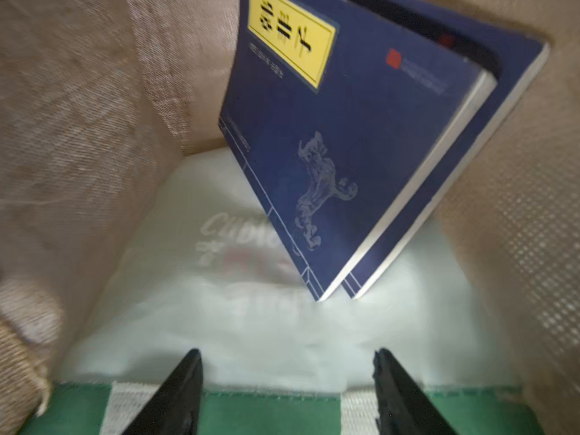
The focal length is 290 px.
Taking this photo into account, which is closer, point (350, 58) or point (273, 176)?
point (350, 58)

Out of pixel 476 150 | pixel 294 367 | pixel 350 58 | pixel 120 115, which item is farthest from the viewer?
pixel 120 115

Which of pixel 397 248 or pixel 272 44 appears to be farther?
pixel 272 44

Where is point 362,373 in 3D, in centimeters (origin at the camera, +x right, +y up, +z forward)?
(3.6, -7.2, 14.8)

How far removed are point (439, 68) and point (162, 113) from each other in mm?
198

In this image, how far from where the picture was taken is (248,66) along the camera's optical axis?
0.196 meters

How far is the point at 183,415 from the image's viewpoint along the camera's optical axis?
0.080m

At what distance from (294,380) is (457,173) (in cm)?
11.8

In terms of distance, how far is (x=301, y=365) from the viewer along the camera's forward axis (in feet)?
0.499

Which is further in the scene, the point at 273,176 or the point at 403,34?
the point at 273,176

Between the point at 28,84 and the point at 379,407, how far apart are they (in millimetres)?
193

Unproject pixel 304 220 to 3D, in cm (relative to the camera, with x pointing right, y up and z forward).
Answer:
(0.9, -0.1, 17.2)

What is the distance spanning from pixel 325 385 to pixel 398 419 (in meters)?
0.076

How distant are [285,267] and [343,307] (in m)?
0.042

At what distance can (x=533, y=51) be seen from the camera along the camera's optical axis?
0.085 m

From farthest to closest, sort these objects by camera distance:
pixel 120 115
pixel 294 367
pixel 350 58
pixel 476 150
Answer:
pixel 120 115 → pixel 294 367 → pixel 350 58 → pixel 476 150

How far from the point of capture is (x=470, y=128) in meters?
0.104

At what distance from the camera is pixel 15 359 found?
0.416ft

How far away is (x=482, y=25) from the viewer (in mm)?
95

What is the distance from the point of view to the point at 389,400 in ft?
0.273

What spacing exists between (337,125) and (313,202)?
1.67 inches

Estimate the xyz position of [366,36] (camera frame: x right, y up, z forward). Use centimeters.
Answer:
(3.3, 7.3, 12.0)

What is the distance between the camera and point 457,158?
109mm
